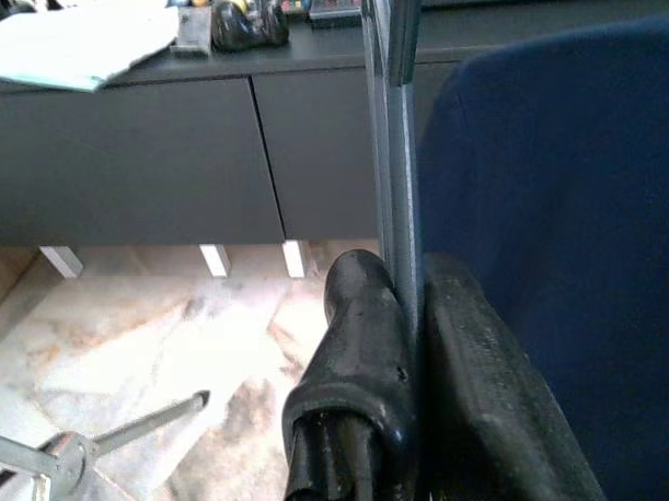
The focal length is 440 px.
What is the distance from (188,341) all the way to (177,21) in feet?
2.132

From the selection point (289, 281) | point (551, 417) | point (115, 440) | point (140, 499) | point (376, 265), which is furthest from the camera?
point (289, 281)

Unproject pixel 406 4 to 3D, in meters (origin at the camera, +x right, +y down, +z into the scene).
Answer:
(0.011, -0.038, 0.068)

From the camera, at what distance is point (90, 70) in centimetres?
60.6

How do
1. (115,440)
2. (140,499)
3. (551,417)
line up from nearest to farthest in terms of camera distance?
(551,417) < (115,440) < (140,499)

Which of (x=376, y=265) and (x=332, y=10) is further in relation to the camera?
(x=332, y=10)

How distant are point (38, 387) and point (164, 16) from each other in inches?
31.66

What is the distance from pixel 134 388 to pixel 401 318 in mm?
991

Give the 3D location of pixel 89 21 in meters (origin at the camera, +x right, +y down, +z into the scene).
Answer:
(-0.412, -0.386, 0.726)

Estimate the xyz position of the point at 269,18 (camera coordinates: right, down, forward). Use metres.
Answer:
(-0.094, -0.341, 0.638)

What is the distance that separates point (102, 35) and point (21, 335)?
76.2 cm

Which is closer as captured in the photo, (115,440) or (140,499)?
(115,440)

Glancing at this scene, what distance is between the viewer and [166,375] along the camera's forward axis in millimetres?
933

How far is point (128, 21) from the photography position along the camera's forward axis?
27.79 inches

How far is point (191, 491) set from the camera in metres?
0.760

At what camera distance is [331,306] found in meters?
0.076

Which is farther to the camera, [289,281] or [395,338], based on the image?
[289,281]

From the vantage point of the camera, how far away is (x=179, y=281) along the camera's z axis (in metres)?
1.125

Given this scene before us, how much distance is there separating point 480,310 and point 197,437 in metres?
0.881

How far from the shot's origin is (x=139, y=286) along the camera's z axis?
1.126 m

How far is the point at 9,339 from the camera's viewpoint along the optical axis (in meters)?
1.040

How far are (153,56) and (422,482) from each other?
2.454 ft

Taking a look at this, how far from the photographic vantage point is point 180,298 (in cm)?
108.6
